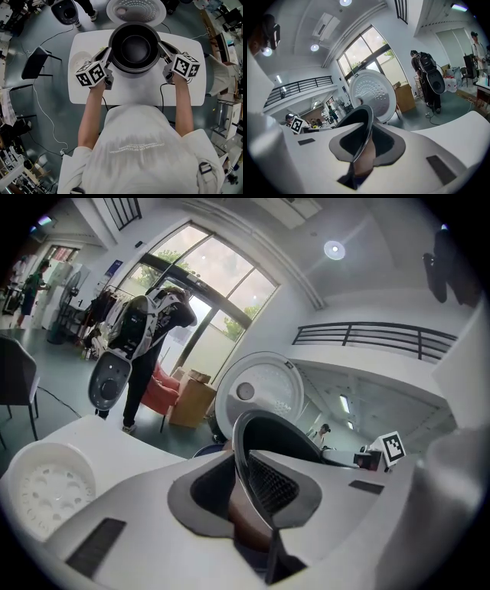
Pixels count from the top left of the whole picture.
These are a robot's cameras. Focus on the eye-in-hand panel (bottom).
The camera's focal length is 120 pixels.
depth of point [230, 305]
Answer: Approximately 247 cm
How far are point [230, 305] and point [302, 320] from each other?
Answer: Approximately 233 cm
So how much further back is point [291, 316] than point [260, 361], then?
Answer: Approximately 267 cm
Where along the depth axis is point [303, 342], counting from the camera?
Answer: Approximately 287 cm
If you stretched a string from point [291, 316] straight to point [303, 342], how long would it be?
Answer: Approximately 94 cm
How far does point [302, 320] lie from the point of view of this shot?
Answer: Approximately 310 cm
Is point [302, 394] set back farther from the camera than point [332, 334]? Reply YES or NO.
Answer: NO
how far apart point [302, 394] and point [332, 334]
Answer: Approximately 306 cm
